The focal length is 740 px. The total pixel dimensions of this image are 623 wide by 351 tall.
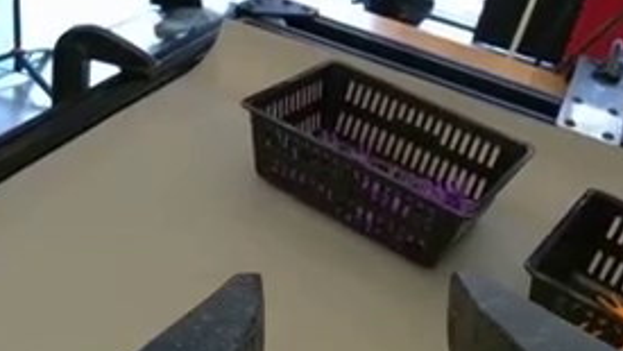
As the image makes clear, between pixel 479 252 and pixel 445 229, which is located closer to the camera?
pixel 445 229

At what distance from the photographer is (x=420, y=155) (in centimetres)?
50.6

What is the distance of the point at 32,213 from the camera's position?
401mm

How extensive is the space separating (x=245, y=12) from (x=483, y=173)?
0.31 metres

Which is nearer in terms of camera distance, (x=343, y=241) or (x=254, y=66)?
(x=343, y=241)

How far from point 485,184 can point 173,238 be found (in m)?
0.21

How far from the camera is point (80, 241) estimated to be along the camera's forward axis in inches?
15.42

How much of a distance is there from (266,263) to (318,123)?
15.2 centimetres

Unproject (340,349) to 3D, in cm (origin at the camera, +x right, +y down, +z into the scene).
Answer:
(1.4, 8.7, 36.6)

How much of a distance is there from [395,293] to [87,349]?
0.17m

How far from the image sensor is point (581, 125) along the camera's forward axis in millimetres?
604

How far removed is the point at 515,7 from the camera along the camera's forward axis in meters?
1.09

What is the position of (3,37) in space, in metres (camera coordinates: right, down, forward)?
(-1.077, -0.483, 2.500)

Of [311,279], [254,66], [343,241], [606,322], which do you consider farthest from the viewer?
[254,66]

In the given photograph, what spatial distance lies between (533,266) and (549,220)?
0.15 meters

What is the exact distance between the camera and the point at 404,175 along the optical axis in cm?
50.8

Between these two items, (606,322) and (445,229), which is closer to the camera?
(606,322)

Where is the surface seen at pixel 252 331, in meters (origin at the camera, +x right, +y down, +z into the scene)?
(-0.007, 0.018, 0.086)

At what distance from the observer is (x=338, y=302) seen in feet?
1.29

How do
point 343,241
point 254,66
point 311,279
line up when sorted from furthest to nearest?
point 254,66 > point 343,241 > point 311,279

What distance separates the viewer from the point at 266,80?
59.9 cm

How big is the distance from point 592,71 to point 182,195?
0.44 meters

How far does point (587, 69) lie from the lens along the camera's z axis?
70.0cm
